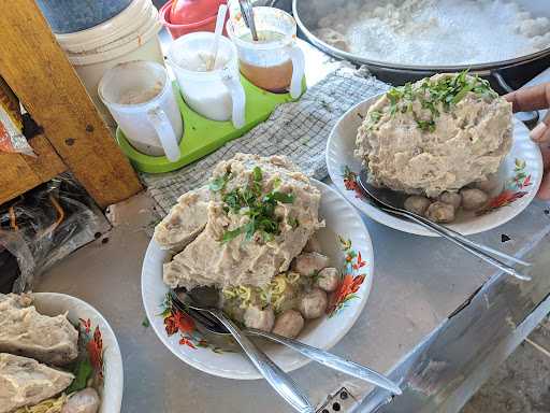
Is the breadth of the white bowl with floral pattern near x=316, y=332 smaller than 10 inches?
Yes.
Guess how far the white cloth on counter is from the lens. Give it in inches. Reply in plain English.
Close to 32.1 inches.
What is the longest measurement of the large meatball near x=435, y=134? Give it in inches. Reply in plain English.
Maybe 6.0 inches.
